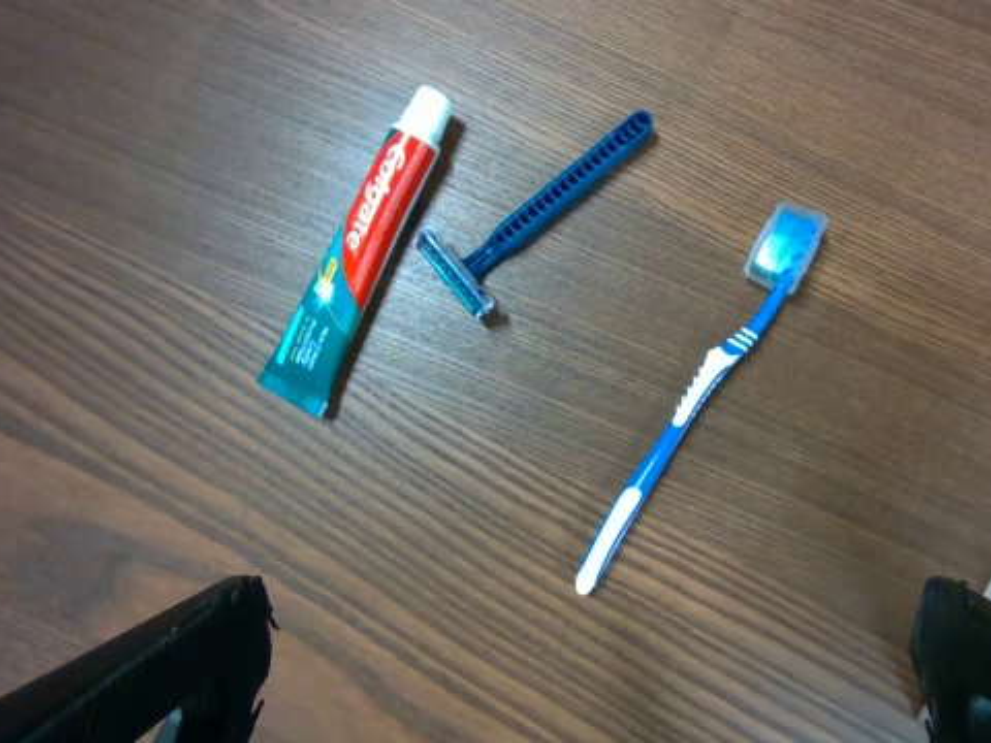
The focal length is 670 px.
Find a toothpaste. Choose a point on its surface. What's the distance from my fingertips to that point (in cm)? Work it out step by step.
Where the fingertips would meet: pixel (588, 611), depth ≈ 9.5 cm
Toothpaste: pixel (308, 362), depth ≈ 28.0 cm
Forward = object depth - fingertip depth = 28.0 - 9.5 = 18.5 cm
Right of the fingertips ≈ -11.9 cm
Down from the fingertips ≈ -3.9 cm
Straight-line distance = sqrt(forward^2 + right^2 + down^2) = sqrt(18.5^2 + (-11.9)^2 + (-3.9)^2) = 22.3 cm
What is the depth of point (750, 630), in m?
0.280
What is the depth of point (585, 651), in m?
0.280
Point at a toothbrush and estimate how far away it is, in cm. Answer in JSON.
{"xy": [789, 238], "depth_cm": 27.8}
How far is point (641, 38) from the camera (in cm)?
29.9
